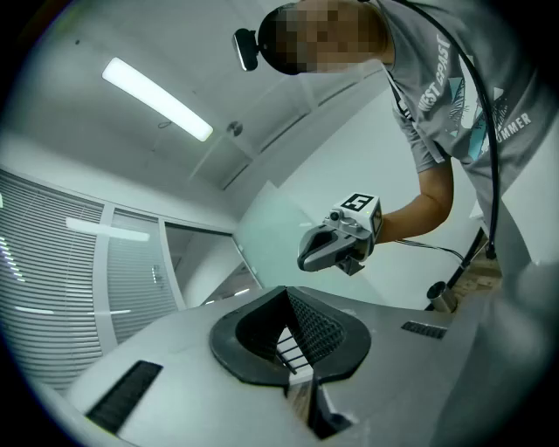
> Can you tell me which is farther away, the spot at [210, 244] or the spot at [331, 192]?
spot at [210, 244]
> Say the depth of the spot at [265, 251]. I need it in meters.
1.49
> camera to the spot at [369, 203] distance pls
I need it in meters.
0.21
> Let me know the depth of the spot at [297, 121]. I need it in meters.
2.22
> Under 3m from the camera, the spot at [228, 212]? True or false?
true
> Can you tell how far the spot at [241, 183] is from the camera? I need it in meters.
2.51
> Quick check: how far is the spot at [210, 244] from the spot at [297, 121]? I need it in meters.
2.98
